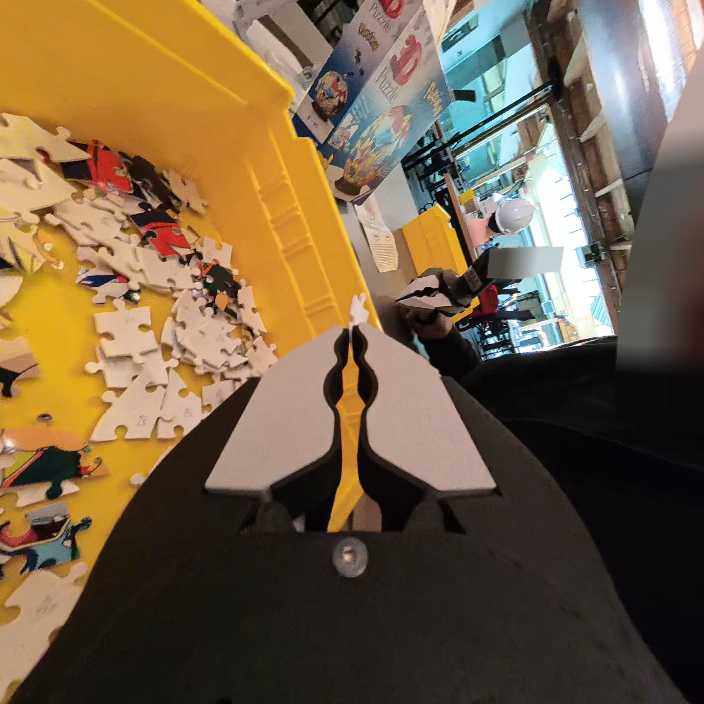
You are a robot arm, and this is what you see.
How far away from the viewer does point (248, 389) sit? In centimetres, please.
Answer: Roughly 8.9 centimetres.
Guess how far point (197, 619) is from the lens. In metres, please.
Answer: Depth: 0.042 metres.
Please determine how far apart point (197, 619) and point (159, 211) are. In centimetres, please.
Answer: About 22.0 centimetres, straight-line.
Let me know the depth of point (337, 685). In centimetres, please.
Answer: It's about 3.7 centimetres away.
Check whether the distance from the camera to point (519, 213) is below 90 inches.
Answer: Yes
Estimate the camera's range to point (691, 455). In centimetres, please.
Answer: That's 22.6 centimetres.
